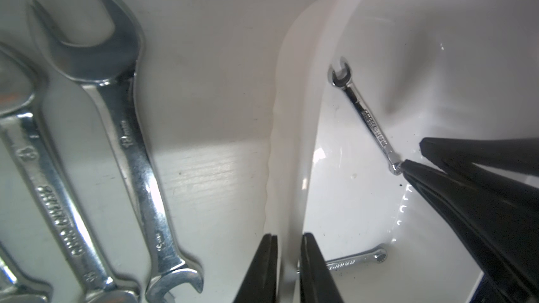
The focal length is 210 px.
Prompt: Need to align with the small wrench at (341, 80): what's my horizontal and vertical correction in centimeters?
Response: 3.1 cm to the right and 5.0 cm up

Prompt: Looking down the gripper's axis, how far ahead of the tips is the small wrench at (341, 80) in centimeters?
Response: Approx. 6.5 cm

